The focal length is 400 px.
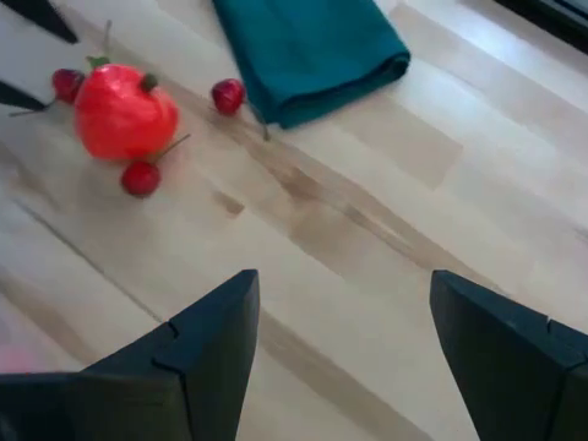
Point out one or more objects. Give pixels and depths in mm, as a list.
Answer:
- flat dark green rectangle (301,48): 295 mm

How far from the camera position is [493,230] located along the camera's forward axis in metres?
0.261

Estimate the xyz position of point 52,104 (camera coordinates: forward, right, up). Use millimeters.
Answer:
(290, -170, 82)

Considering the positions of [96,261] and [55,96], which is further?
[55,96]

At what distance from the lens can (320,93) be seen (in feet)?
0.908

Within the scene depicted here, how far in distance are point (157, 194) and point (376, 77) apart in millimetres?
174

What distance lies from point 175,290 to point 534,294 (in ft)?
0.744

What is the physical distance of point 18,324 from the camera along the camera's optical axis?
0.242m

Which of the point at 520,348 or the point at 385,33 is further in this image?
the point at 385,33

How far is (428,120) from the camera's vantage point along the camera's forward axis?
0.288 metres

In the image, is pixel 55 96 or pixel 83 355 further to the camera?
pixel 55 96

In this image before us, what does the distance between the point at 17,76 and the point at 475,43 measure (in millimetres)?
348

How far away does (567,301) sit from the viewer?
0.804 ft

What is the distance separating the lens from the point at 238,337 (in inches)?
3.28

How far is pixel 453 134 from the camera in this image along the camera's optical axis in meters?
0.284

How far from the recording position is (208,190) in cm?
26.9

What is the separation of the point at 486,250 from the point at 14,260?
29.9 centimetres

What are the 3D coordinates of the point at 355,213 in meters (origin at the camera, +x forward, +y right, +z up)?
(0.264, 0.041, 0.004)
